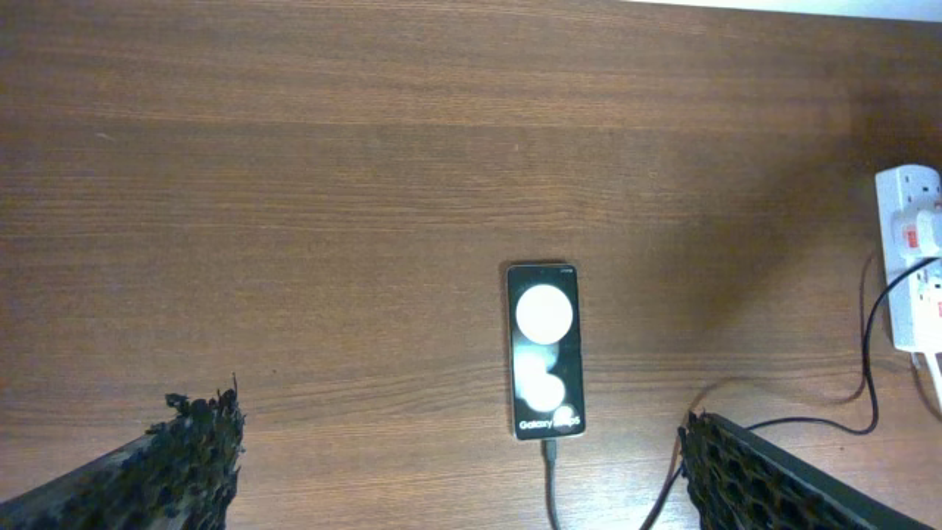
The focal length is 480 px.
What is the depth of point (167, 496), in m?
0.077
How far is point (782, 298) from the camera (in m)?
0.516
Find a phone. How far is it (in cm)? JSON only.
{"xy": [548, 396], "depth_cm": 45.5}
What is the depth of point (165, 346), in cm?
41.1
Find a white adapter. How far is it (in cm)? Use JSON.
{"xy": [907, 183], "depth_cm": 53.0}
